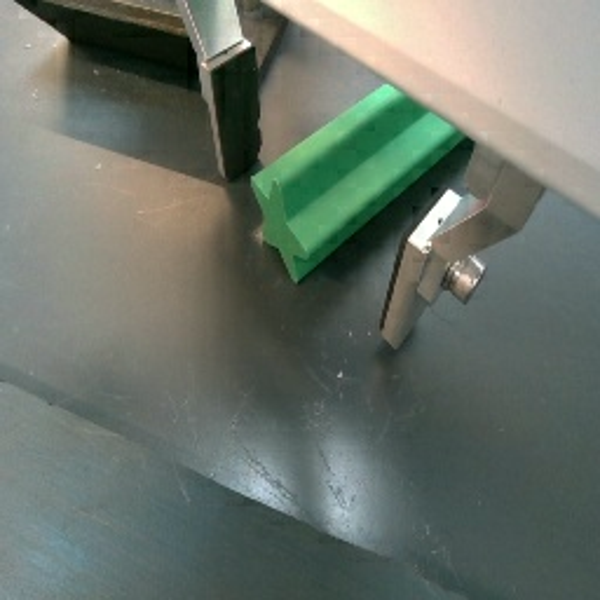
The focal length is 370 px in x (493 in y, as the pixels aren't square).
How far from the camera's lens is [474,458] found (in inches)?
4.70

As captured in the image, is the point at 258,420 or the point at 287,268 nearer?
the point at 258,420

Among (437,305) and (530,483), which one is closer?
(530,483)

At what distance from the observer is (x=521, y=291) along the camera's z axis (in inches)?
5.70

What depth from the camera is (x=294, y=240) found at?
0.130 meters

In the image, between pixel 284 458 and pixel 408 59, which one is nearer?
pixel 408 59

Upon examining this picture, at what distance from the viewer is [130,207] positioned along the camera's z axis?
0.162 m

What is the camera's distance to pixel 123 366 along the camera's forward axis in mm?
132

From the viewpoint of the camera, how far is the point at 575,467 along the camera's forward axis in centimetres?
11.8

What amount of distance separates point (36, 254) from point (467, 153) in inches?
7.76

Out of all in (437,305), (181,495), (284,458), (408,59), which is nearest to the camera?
(408,59)

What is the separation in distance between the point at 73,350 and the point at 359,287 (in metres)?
0.110

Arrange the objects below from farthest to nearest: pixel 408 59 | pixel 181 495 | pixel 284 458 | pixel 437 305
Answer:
pixel 437 305 > pixel 284 458 > pixel 181 495 > pixel 408 59

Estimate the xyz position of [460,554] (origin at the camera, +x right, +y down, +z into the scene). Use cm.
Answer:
(5.0, 5.7, 10.8)

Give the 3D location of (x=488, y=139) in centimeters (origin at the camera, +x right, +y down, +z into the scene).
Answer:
(3.4, -2.1, 6.4)

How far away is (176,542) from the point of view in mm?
88

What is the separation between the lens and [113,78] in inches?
7.83

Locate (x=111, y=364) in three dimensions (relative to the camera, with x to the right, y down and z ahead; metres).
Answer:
(-0.066, 0.018, 0.132)

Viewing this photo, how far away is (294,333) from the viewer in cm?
13.7

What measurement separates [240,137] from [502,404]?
0.436 ft

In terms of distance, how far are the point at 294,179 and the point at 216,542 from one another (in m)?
0.093

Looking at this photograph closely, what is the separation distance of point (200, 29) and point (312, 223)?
2.73 inches

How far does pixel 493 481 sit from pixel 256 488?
7.6 centimetres
